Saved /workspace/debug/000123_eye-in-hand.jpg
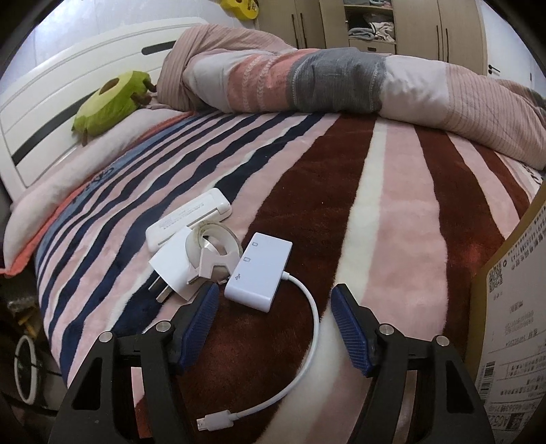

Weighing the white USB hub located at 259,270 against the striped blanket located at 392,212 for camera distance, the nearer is the white USB hub.
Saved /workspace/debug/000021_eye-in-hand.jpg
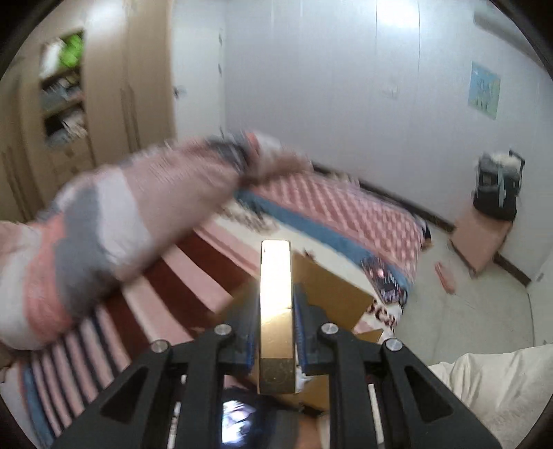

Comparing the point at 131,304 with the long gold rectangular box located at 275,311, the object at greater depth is the point at 131,304.
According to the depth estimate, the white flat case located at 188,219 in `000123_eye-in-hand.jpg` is 17.1cm from the camera.
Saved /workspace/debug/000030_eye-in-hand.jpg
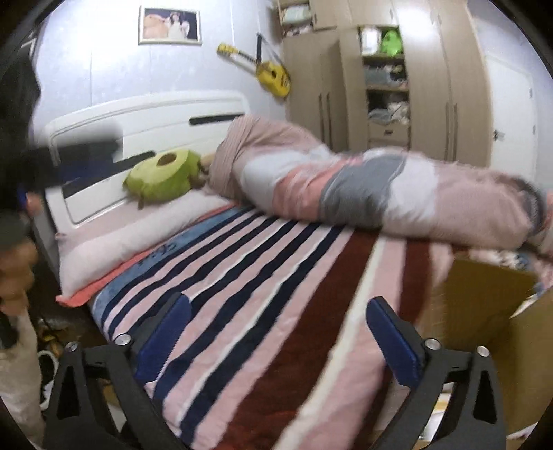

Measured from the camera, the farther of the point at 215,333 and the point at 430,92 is the point at 430,92.
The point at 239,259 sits 51.2cm from the camera.
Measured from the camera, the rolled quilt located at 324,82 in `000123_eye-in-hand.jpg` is 31.8cm away.
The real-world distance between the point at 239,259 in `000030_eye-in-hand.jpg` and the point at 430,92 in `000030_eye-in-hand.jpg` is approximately 208.3cm.
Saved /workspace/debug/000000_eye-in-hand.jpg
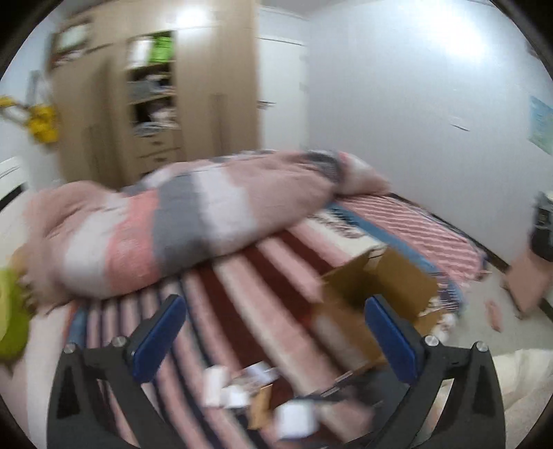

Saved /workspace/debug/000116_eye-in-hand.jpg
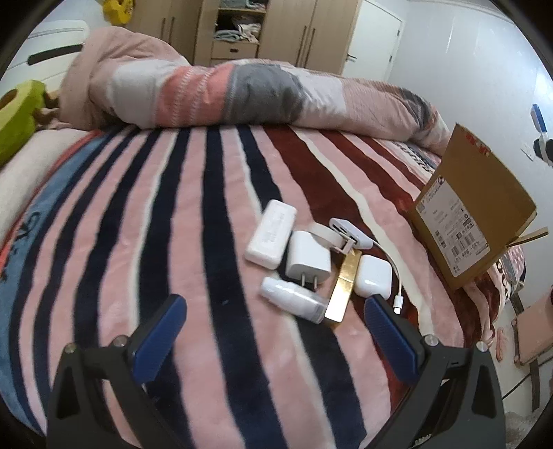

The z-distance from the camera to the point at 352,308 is 19.0cm.
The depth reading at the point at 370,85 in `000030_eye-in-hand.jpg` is 149.3cm.
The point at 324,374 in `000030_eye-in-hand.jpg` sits 23.6cm from the camera.
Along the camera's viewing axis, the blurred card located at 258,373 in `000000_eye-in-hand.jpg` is 34.1cm out.
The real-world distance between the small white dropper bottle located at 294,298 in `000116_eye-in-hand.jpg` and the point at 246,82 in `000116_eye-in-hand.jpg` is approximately 46.7cm.
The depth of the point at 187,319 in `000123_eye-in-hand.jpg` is 8.0cm.
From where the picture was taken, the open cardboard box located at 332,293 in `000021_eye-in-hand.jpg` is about 31.3cm away.
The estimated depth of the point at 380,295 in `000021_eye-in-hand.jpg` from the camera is 47.4cm.
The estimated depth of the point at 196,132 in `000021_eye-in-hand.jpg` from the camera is 252.0cm.
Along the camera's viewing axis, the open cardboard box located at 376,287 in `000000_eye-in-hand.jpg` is 41.0cm out.
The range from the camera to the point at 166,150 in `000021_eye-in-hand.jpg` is 77.5cm.
